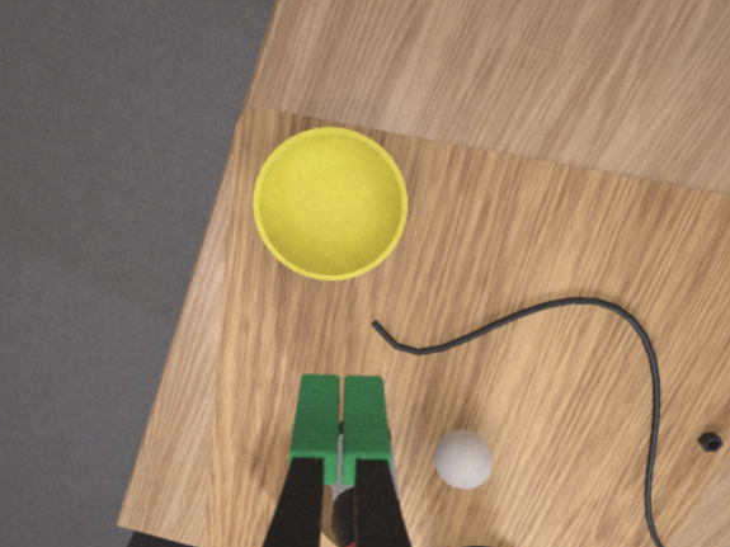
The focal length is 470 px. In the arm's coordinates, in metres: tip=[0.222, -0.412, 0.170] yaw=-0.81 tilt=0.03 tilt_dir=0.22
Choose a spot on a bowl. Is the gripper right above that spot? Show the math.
Bowl: pixel (330, 203)
Where the gripper would land: (342, 201)
Offset right in the picture ≈ -0.007 m
Offset up in the picture ≈ -0.002 m
Picture right, in the arm's axes = (cos(yaw), sin(yaw)) = (cos(-0.81), sin(-0.81)) = (0.689, -0.724)
Picture up, in the arm's axes = (-sin(yaw), cos(yaw)) = (0.724, 0.689)
Move = offset right × picture right + offset up × picture up = -0.007 × (0.689, -0.724) + (-0.002) × (0.724, 0.689) = (-0.006, 0.004) m
New position = tip + move = (0.222, -0.412) + (-0.006, 0.004) = (0.216, -0.408) m
Length of the move = √((-0.006)² + 0.004²) = 0.007 m
Lined up (within 0.02 m)? 0.007 < 0.02, so yes
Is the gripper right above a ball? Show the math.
Ball: pixel (462, 460)
Where the gripper would land: (342, 201)
Offset right in the picture ≈ 0.083 m
Offset up in the picture ≈ -0.163 m
Picture right, in the arm's axes = (cos(yaw), sin(yaw)) = (cos(-0.81), sin(-0.81)) = (0.689, -0.724)
Picture up, in the arm's axes = (-sin(yaw), cos(yaw)) = (0.724, 0.689)
Move = offset right × picture right + offset up × picture up = 0.083 × (0.689, -0.724) + (-0.163) × (0.724, 0.689) = (-0.061, -0.172) m
New position = tip + move = (0.222, -0.412) + (-0.061, -0.172) = (0.161, -0.584) m
Length of the move = √((-0.061)² + (-0.172)²) = 0.182 m
Lined up (within 0.02 m)? 0.182 ≥ 0.02, so no
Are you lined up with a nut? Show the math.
Nut: pixel (710, 442)
Where the gripper would land: (342, 201)
Offset right in the picture ≈ 0.277 m
Offset up in the picture ≈ -0.174 m
Picture right, in the arm's axes = (cos(yaw), sin(yaw)) = (cos(-0.81), sin(-0.81)) = (0.689, -0.724)
Picture up, in the arm's axes = (-sin(yaw), cos(yaw)) = (0.724, 0.689)
Move = offset right × picture right + offset up × picture up = 0.277 × (0.689, -0.724) + (-0.174) × (0.724, 0.689) = (0.065, -0.320) m
New position = tip + move = (0.222, -0.412) + (0.065, -0.320) = (0.287, -0.732) m
Length of the move = √(0.065² + (-0.320)²) = 0.327 m
Lined up (within 0.02 m)? 0.327 ≥ 0.02, so no
